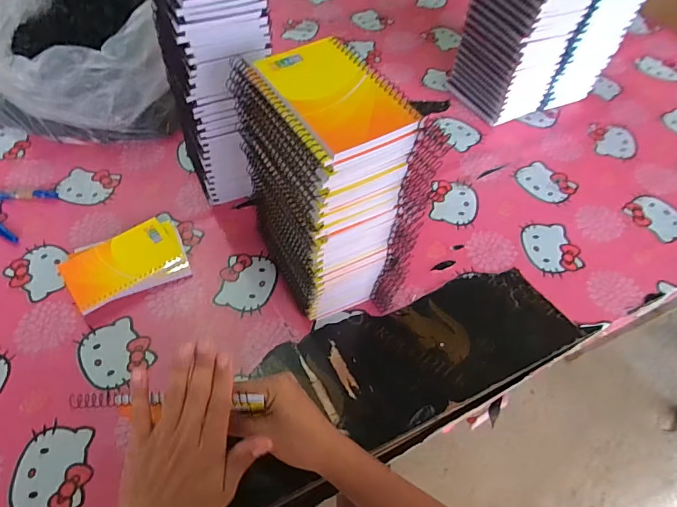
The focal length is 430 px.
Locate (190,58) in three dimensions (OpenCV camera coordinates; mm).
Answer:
(-147, -192, 420)

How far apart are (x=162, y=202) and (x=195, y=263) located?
0.421 feet

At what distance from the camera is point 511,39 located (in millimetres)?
673

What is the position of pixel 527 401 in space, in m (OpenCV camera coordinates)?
(0.571, 0.456, 1.359)

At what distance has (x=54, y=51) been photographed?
0.543 metres

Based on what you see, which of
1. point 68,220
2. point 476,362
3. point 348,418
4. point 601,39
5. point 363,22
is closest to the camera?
point 348,418

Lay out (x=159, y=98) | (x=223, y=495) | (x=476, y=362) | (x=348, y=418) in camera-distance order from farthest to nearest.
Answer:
(x=159, y=98)
(x=476, y=362)
(x=348, y=418)
(x=223, y=495)

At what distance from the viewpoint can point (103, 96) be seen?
0.600 m

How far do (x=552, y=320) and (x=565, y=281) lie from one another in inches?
2.72

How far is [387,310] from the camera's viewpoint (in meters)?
0.526

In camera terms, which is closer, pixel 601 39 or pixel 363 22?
pixel 601 39

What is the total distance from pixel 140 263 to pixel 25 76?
312 mm

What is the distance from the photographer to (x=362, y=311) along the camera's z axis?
524mm

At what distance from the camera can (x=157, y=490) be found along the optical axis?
320 mm

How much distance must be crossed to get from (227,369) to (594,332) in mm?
446

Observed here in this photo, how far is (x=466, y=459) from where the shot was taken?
4.251 ft

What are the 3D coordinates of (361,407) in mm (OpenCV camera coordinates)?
(23, 166, 460)

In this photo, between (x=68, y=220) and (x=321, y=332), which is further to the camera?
(x=68, y=220)

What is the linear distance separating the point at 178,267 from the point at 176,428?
0.237 metres

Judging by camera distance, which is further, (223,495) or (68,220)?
(68,220)

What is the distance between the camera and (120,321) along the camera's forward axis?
1.588 ft

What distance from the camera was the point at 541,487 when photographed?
4.218 feet

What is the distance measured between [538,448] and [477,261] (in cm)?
102.1
